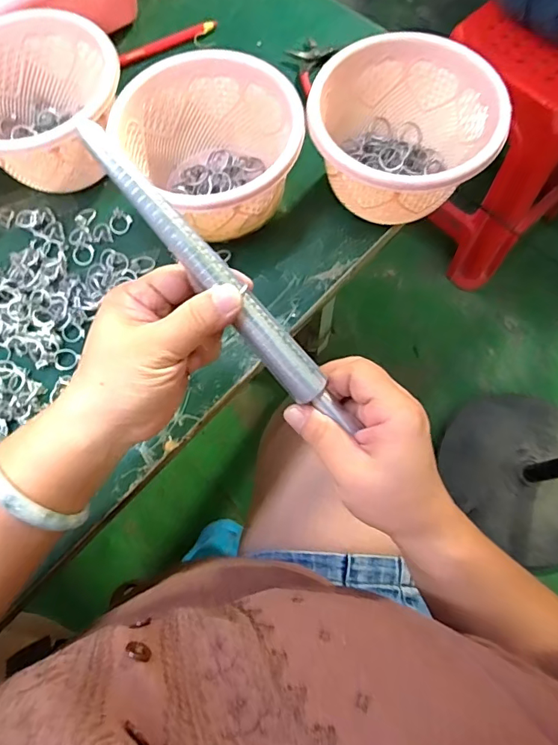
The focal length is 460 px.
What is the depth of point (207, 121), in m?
0.346
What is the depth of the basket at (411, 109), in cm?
38.4
